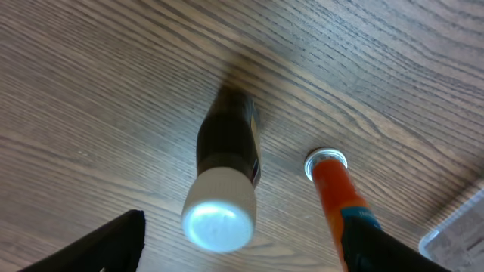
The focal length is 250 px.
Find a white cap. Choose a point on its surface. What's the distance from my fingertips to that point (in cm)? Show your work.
Where the fingertips would meet: pixel (240, 223), depth ≈ 9.5 cm
White cap: pixel (221, 205), depth ≈ 8.7 cm
Ahead = object depth - fingertip depth = 8.7 - 9.5 = -0.8 cm
Right of the fingertips ≈ -0.7 cm
Down from the fingertips ≈ -1.0 cm
Total distance = sqrt(ahead^2 + right^2 + down^2) = sqrt((-0.8)^2 + (-0.7)^2 + (-1.0)^2) = 1.5 cm
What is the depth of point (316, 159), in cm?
19.8
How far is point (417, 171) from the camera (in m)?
0.20
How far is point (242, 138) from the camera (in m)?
0.12
